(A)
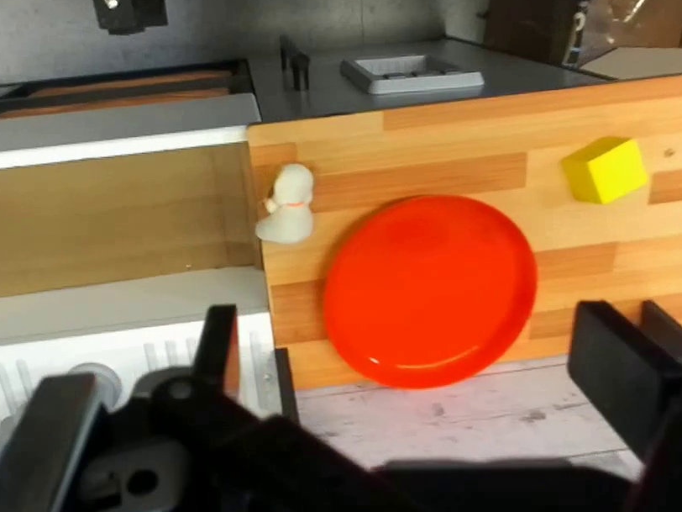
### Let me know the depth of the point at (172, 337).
53.0 cm

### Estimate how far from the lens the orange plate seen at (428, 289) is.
53.0 cm

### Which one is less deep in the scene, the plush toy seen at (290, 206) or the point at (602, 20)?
the plush toy seen at (290, 206)

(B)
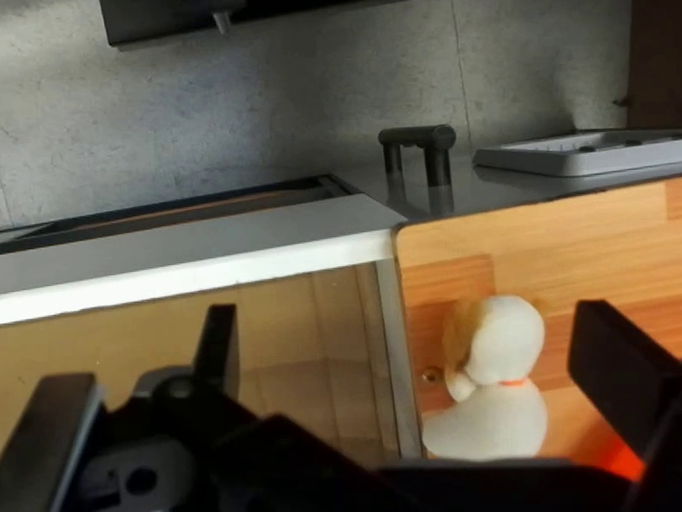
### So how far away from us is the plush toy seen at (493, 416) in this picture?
20.4 cm

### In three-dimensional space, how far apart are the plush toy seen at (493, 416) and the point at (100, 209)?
70.1 cm

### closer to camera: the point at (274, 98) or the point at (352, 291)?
the point at (352, 291)

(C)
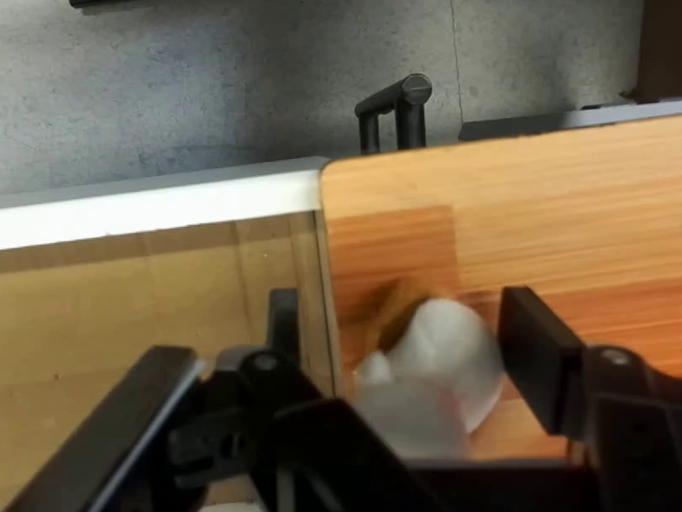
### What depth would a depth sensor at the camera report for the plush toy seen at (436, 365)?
16.3 cm

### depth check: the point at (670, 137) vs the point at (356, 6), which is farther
the point at (356, 6)

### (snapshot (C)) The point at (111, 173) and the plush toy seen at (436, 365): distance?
64.5 cm

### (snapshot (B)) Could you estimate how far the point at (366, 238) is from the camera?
25.6 cm

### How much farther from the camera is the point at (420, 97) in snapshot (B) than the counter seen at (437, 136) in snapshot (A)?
29.8 cm

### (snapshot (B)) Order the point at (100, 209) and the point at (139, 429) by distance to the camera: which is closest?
the point at (139, 429)

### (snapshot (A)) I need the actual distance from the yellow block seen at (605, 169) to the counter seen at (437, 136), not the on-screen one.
12.7 cm

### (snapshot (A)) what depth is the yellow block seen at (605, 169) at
47.6 cm

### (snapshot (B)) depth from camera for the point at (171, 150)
78.2 cm

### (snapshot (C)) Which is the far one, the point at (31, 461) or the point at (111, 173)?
the point at (111, 173)

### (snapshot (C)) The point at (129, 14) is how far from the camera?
69.1 cm

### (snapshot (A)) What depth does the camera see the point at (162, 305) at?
56.1 cm

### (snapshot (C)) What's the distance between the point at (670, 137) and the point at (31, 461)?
28.9 cm

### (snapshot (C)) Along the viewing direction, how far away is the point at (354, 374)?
18.3 cm

